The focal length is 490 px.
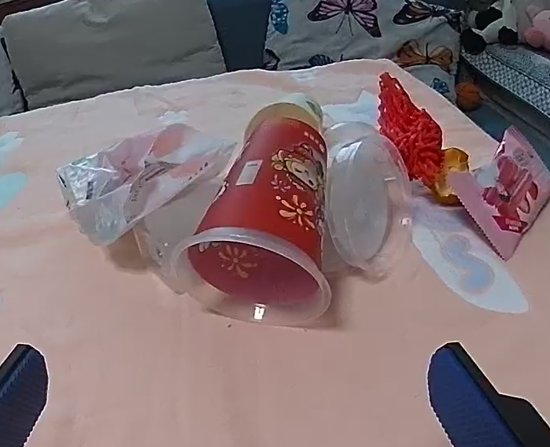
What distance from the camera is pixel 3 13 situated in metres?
1.456

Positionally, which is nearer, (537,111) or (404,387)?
(404,387)

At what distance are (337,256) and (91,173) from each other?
196mm

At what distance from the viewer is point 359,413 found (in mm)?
242

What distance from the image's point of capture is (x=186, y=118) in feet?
1.923

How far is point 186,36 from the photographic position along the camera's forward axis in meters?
1.245

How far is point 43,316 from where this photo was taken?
1.024ft

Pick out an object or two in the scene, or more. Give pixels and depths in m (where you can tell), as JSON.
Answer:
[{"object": "red cup", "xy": [267, 221], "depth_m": 0.252}, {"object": "red net", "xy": [407, 134]}, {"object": "clear lid", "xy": [361, 205]}, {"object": "pink snack packet", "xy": [509, 190], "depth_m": 0.354}, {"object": "crumpled clear wrapper", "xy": [132, 182]}]

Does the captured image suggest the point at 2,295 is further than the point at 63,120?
No

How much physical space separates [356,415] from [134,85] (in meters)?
1.189

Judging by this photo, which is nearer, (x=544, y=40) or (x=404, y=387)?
(x=404, y=387)

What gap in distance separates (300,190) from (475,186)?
0.158m

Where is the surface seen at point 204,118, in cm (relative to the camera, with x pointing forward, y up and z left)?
(58.2, 12.9, 8.6)

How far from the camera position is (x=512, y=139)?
15.48 inches

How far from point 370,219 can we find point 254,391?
0.151 meters

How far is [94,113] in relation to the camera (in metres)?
0.633

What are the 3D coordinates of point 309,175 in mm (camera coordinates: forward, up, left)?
(288, 29, -21)

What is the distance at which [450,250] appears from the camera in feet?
1.153
